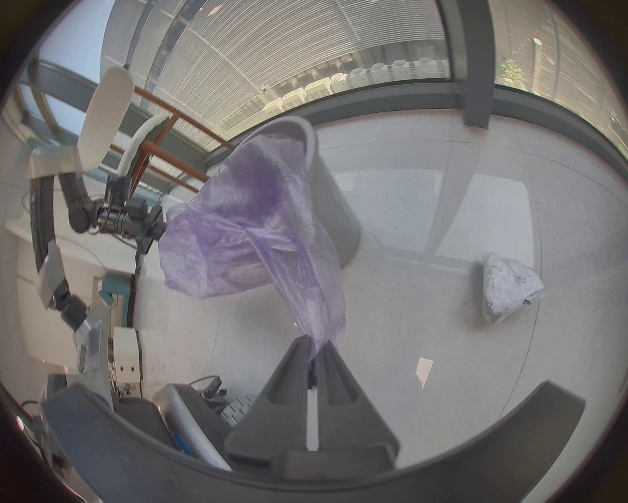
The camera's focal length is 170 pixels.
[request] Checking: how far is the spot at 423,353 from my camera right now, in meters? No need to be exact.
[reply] 0.24 meters
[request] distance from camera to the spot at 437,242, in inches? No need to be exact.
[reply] 11 inches
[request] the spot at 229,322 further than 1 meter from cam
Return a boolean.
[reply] False
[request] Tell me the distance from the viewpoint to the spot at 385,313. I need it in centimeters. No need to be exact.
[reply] 29 centimeters
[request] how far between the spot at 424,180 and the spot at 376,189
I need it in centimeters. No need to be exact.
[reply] 11 centimeters
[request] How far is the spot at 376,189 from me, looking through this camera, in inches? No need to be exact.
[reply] 15 inches
